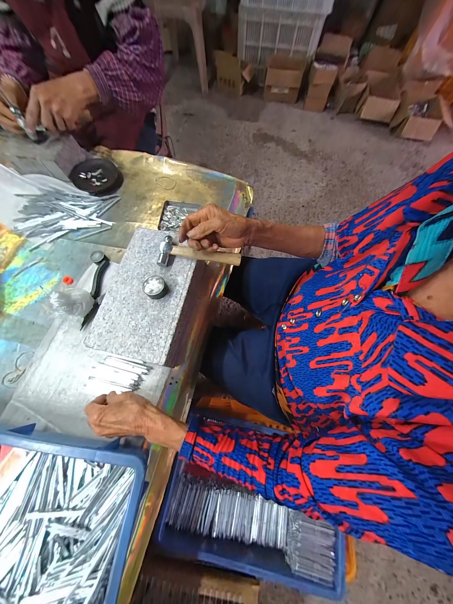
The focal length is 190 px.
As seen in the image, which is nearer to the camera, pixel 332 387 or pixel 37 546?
pixel 332 387

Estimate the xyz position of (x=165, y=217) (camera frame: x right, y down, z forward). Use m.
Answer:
(-0.158, -0.217, 0.497)

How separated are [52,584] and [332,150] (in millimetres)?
2033

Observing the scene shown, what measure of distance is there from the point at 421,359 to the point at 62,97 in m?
0.83

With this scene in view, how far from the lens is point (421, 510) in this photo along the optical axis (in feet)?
0.43

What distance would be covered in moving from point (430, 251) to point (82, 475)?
526 millimetres

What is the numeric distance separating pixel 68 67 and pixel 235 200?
2.361 feet

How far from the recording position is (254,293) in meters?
0.52

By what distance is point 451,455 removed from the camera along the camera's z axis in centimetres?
12.8

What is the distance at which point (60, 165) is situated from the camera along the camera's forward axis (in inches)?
20.52

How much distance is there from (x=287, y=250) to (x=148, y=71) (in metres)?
0.65

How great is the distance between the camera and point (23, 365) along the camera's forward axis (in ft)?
1.24

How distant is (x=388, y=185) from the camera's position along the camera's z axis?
1.31 meters

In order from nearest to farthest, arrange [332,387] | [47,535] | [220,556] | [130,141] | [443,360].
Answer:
[443,360], [332,387], [47,535], [220,556], [130,141]

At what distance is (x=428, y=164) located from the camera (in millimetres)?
1373

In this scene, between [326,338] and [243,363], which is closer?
[326,338]

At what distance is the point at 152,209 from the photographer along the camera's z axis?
0.51 m

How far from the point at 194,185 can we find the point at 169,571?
0.95 metres

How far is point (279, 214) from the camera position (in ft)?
3.83

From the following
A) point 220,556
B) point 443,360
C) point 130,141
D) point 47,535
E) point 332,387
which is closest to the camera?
point 443,360

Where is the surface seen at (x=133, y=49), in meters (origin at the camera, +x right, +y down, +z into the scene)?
(-0.242, -0.661, 0.503)

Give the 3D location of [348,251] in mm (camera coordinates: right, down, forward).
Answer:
(222, -92, 349)
